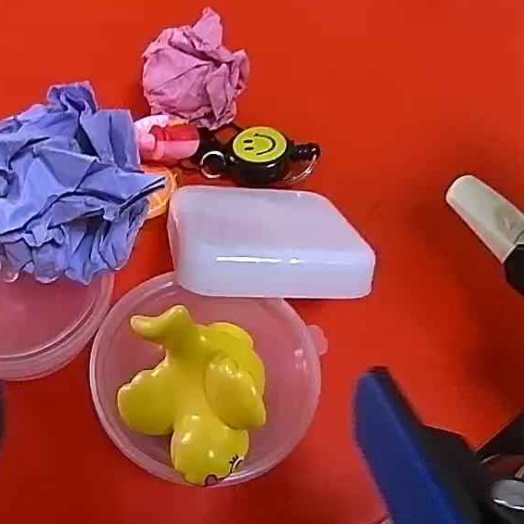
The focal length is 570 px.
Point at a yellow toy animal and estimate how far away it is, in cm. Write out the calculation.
Position in the image: (207, 387)
Endpoints: (180, 473), (205, 326)
Apparent span = √((205 − 180)² + (473 − 326)²) = 149 px
Real span ≈ 3.3 cm
Distance from the camera = focal length × real span / apparent span = 570 × 3.3 / 149 = 12.6 cm
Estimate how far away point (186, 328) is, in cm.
12.3
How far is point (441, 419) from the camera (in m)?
0.164
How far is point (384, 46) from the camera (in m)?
0.271
